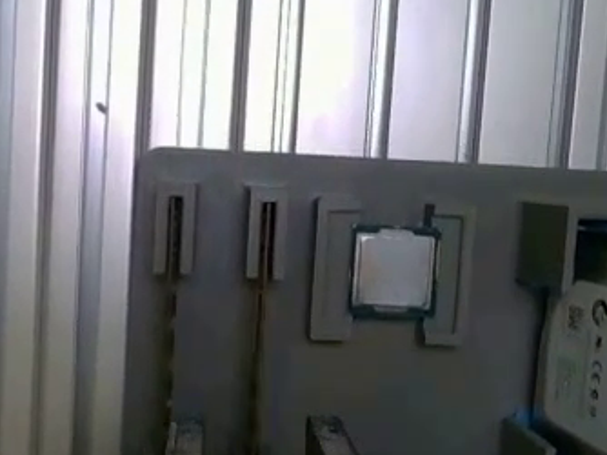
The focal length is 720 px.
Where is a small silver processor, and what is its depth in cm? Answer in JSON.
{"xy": [393, 270], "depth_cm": 28.8}
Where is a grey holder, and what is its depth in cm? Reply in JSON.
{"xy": [204, 343], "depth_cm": 30.0}
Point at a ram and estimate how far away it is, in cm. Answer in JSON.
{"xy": [257, 388], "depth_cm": 29.8}
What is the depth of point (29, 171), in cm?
30.2
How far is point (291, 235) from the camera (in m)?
0.295
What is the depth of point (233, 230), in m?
0.295
